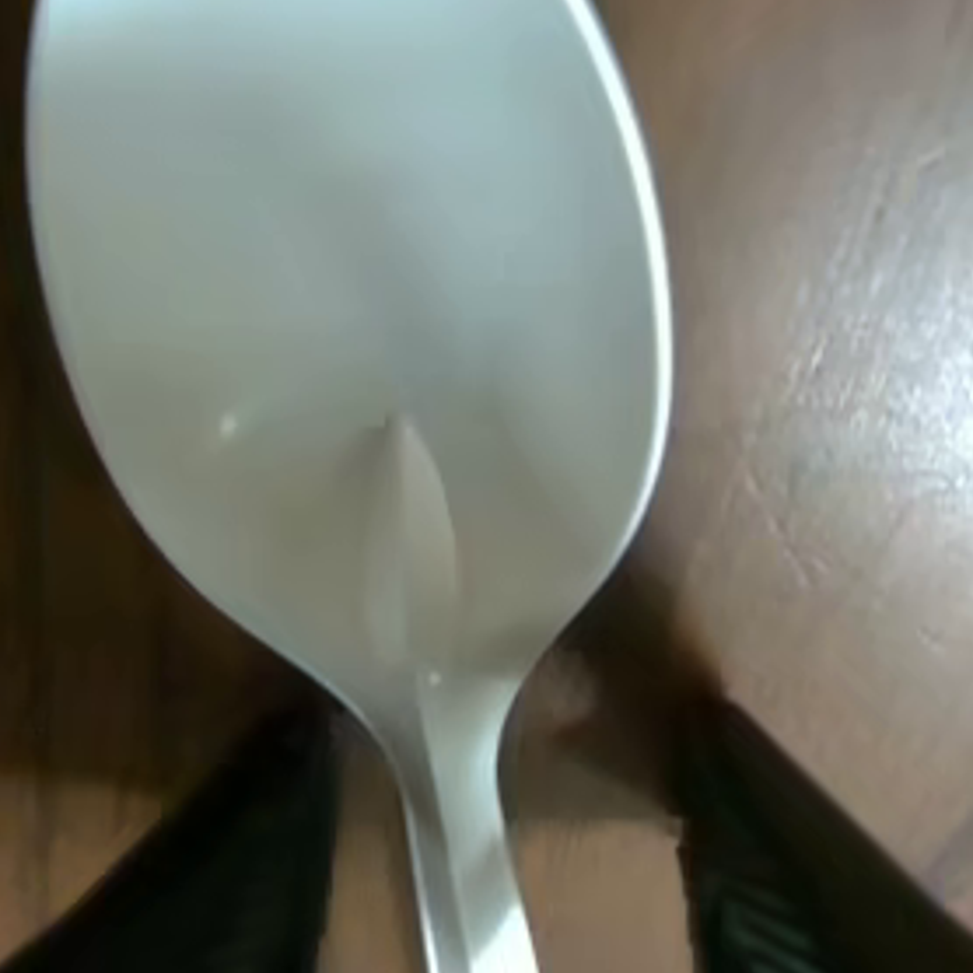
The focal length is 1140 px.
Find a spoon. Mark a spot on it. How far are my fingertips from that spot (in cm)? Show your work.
Where the fingertips would meet: at (484, 796), depth ≈ 9.5 cm
Spoon: at (351, 264), depth ≈ 7.3 cm
Ahead = object depth - fingertip depth = 7.3 - 9.5 = -2.2 cm
Right of the fingertips ≈ -0.8 cm
Down from the fingertips ≈ -4.2 cm
Distance = √(ahead² + right² + down²) = √((-2.2)² + (-0.8)² + (-4.2)²) = 4.8 cm
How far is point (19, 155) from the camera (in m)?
0.08
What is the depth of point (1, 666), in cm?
9.2
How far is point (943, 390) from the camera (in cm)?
8.2
